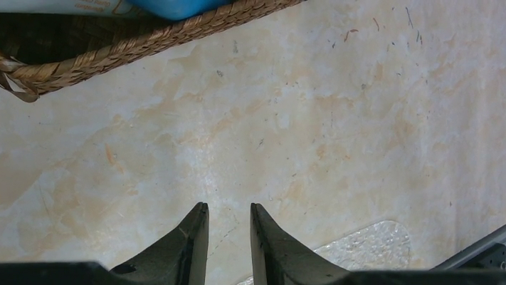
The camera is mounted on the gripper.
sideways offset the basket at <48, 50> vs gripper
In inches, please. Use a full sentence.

The left/right displacement of the basket at <48, 50> relative to the tool tip is 4.4 inches left.

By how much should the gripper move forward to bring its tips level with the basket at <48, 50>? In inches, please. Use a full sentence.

The along-axis distance from the fingertips to the basket at <48, 50> works out to 3.8 inches.

